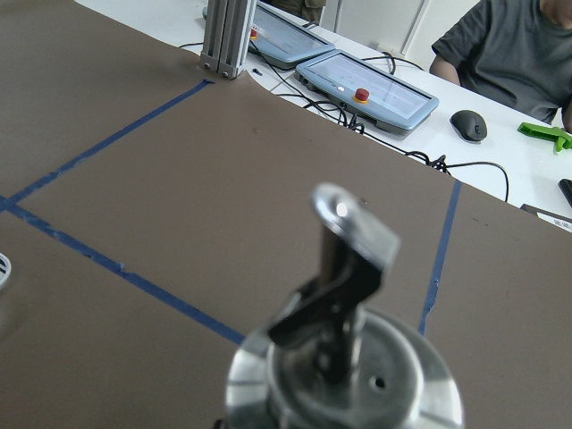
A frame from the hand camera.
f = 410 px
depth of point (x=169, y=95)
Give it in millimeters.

579

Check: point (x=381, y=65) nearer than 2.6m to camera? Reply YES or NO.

YES.

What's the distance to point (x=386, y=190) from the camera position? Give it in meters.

0.549

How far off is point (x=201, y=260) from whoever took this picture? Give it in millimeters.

390

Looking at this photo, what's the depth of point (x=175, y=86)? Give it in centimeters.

60.0

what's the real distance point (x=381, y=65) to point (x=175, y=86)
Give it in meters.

0.683

